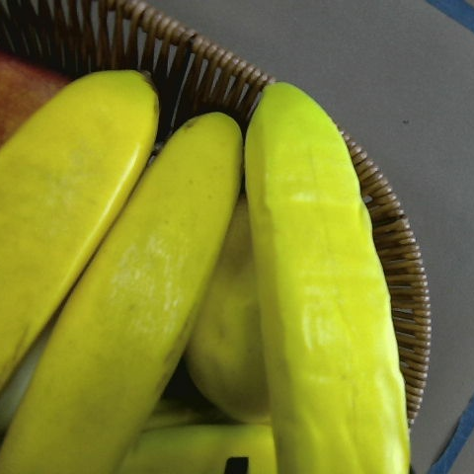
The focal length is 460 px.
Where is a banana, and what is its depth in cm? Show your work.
Position in the image: (113, 382)
Opposite edges: (80, 281), (189, 330)
Size in pixels = sqrt((189 - 80)^2 + (330 - 281)^2) = 120 px
Actual size ≈ 3.5 cm
Depth = focal length * actual size / size in pixels = 460 * 3.5 / 120 = 13.4 cm
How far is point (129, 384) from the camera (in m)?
0.130
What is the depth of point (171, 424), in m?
0.163
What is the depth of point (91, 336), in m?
0.126
